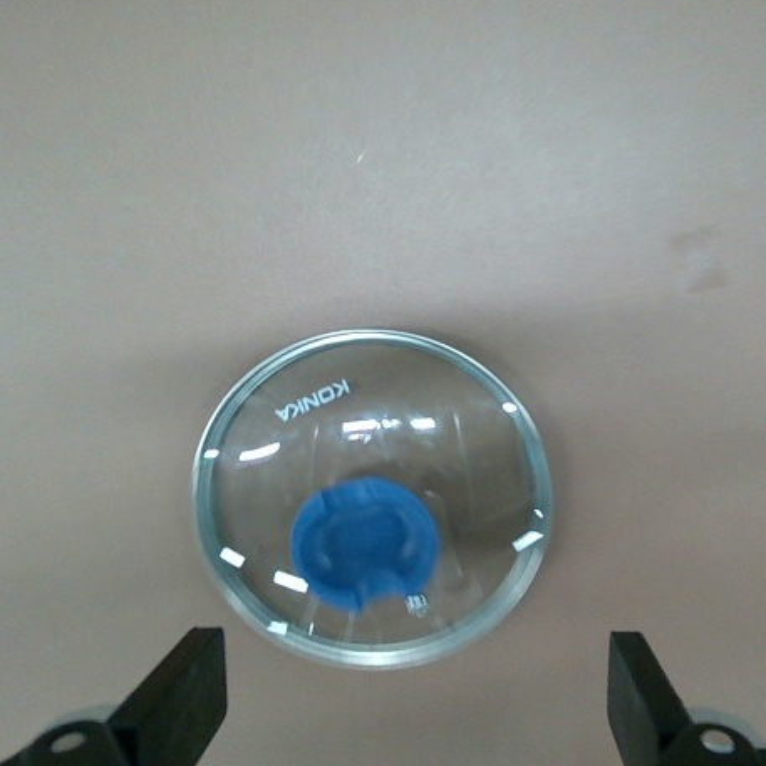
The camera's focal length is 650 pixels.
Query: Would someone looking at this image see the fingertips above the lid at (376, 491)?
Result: no
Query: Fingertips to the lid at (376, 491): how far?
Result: 0.103 metres
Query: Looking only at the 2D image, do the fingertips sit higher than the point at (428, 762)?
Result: yes
